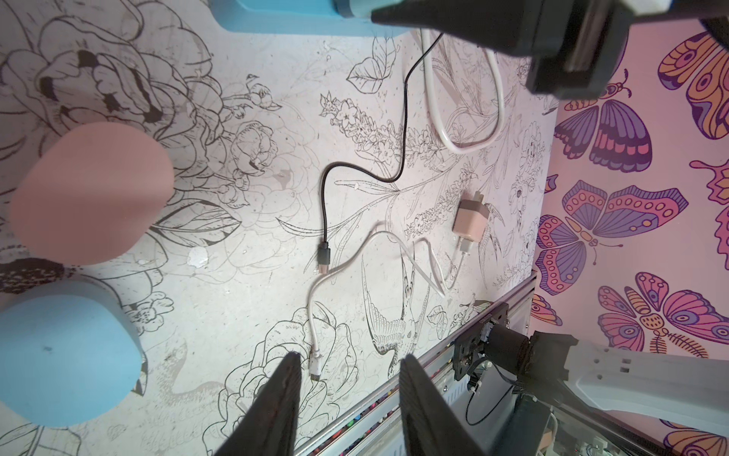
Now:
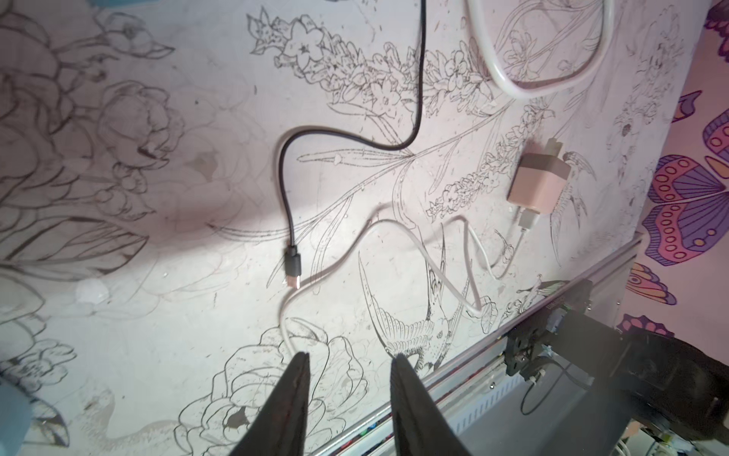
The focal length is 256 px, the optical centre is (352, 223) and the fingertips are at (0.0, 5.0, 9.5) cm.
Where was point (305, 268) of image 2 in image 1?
[331, 259]
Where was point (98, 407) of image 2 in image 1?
[174, 360]
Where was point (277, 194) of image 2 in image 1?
[319, 204]
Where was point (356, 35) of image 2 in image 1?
[373, 113]
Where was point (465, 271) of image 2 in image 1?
[427, 282]
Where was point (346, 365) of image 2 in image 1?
[345, 351]
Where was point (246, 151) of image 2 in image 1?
[307, 172]
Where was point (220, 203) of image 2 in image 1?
[287, 205]
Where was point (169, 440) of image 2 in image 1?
[213, 403]
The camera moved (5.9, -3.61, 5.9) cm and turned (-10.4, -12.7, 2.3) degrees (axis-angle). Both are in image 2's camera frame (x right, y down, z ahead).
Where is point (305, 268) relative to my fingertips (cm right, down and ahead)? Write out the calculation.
Same point in image 1: (331, 259)
Lens distortion: small
Corrected for the turn = (331, 259) rotated by (10.4, 12.7, -2.3) degrees = (389, 212)
Disparity in x = 389 - 305 = 84 px
Pixels from centre = 389 - 352 = 37 px
Depth = (focal length * move right - pixels from centre * move ahead) / disparity = (256 * 5.9 - 37 * 5.9) / 84 = (1510.4 - 218.3) / 84 = 1292.1 / 84 = 15.4 cm
Right of the camera ~ -2.8 cm
Down from the camera ~ 2.5 cm
From the fingertips = (right, down, depth) - fingertips = (-2.8, 2.5, 15.4) - (0.0, 5.0, 9.5) = (-2.8, -2.5, 5.9) cm
Would the fingertips close on that exact spot? no
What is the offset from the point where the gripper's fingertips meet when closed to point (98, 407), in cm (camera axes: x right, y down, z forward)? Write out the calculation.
Same point in image 1: (174, 360)
Lens distortion: small
Corrected for the turn = (174, 360) rotated by (10.4, 12.7, -2.3) degrees = (261, 299)
Disparity in x = 261 - 98 = 163 px
Pixels from centre = 261 - 352 = -91 px
Depth = (focal length * move right - pixels from centre * move ahead) / disparity = (256 * 5.9 - (-91) * 5.9) / 163 = (1510.4 - (-536.9)) / 163 = 2047.3 / 163 = 12.6 cm
Right of the camera ~ -12.5 cm
Down from the camera ~ 8.6 cm
From the fingertips = (right, down, depth) - fingertips = (-12.5, 8.6, 12.6) - (0.0, 5.0, 9.5) = (-12.5, 3.6, 3.1) cm
Would the fingertips close on that exact spot? no
